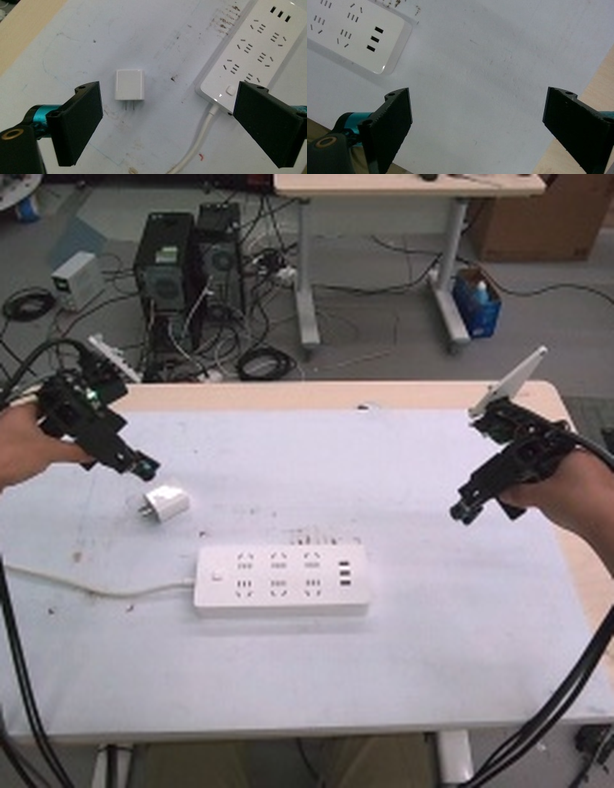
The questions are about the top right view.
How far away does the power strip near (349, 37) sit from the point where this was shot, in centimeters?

22.5cm

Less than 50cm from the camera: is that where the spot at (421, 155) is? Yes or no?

yes

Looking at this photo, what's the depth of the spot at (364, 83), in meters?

0.261m

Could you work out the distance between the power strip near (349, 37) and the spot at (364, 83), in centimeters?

7.3cm

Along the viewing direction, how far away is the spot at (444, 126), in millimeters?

261mm

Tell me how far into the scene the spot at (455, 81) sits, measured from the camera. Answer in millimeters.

252mm

